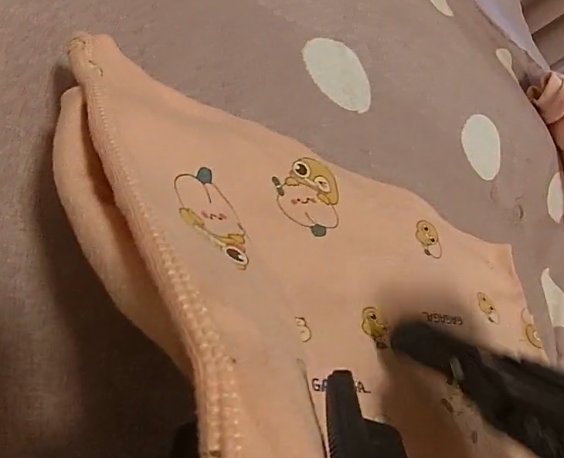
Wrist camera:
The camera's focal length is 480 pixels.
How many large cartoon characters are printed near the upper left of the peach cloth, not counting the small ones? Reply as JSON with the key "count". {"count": 2}
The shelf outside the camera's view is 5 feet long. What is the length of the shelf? The shelf is 5 feet long.
Range to the spot at [290, 238] in mm? No need to be exact. roughly 214 mm
What's the camera's distance to the spot at [104, 223] in mm? No need to be exact. roughly 135 mm
closest to cam between the spot at [453, 55] and the spot at [306, 284]? the spot at [306, 284]
I want to know how far the spot at [297, 223] is from the camera. (in mm) No need to be exact. roughly 222 mm
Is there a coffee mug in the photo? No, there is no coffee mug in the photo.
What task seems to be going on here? The gripper seems to be handling a piece of clothing on a bed, perhaps to fold it.
